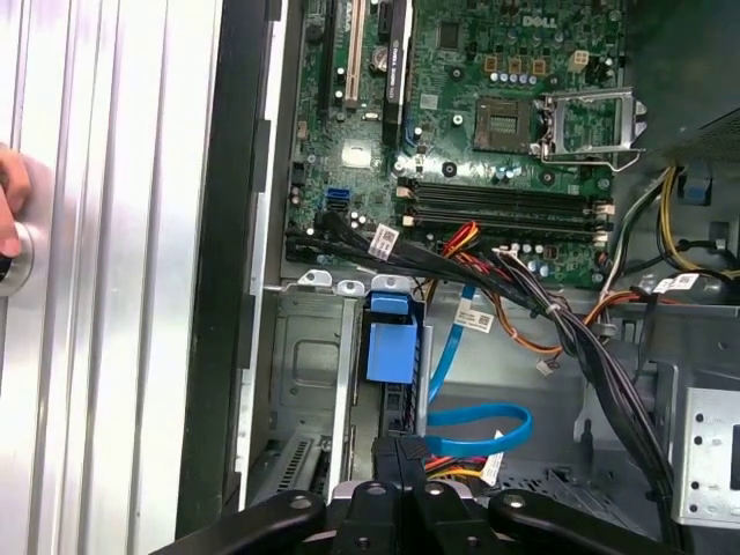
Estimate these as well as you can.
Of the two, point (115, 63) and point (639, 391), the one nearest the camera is point (639, 391).
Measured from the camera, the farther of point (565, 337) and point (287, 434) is point (287, 434).
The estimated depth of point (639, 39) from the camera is 13.5 in.
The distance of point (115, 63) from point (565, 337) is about 15.9 in.
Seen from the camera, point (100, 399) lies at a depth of 14.5 in.
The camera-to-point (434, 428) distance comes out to 14.2 in.
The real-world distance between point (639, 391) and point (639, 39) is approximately 10.3 in.
